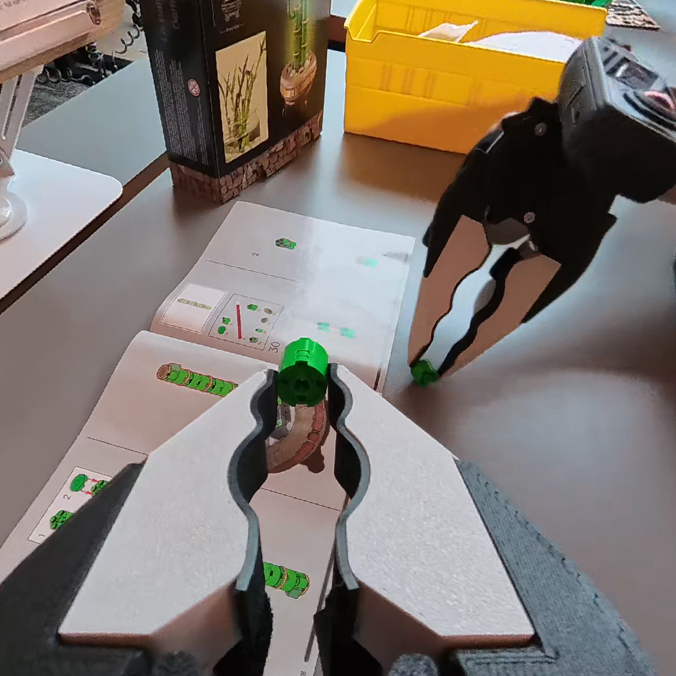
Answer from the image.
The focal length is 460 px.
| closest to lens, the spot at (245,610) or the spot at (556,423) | The spot at (245,610) |
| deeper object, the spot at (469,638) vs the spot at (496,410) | The spot at (496,410) |
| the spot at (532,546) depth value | 7.4 centimetres |
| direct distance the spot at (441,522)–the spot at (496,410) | 26.8 centimetres |
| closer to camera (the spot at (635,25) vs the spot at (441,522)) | The spot at (441,522) |
